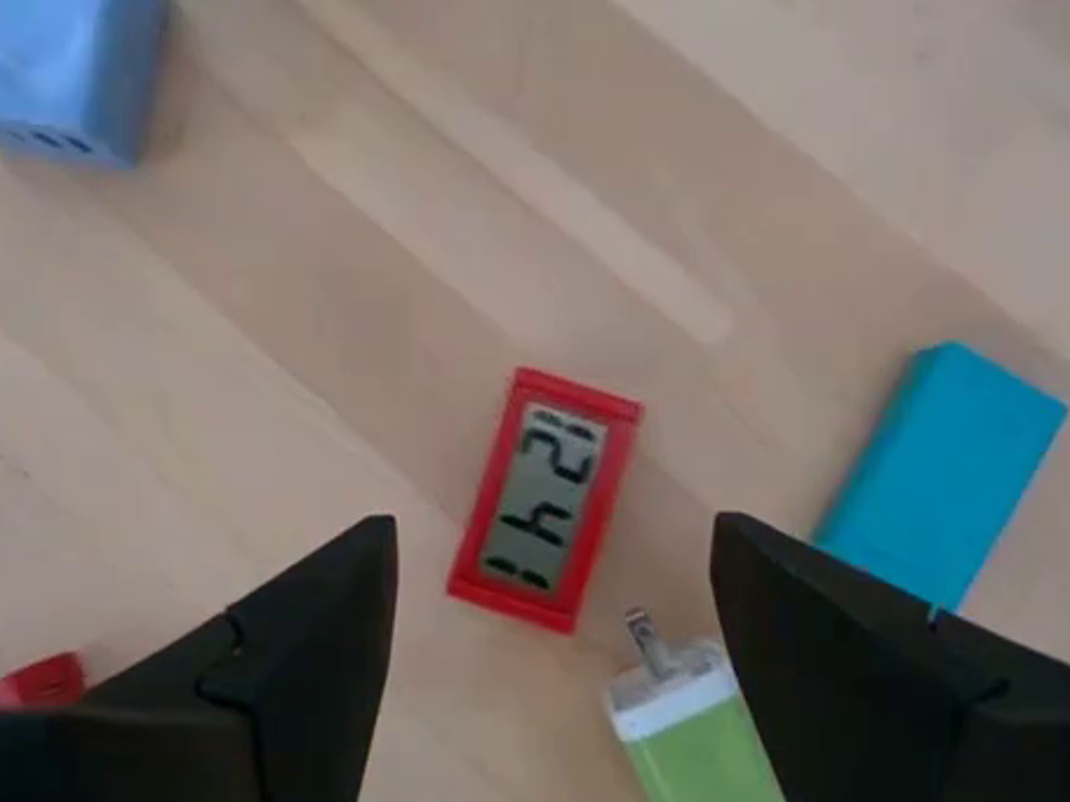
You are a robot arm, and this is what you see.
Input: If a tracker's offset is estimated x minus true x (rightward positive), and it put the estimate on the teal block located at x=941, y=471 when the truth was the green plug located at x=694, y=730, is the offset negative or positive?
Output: positive
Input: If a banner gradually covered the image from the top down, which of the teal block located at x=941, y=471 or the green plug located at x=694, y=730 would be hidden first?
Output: the teal block
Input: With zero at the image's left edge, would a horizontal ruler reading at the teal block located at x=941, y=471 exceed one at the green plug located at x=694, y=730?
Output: yes
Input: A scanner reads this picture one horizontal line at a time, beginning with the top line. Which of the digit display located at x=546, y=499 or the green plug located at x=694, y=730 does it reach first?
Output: the digit display
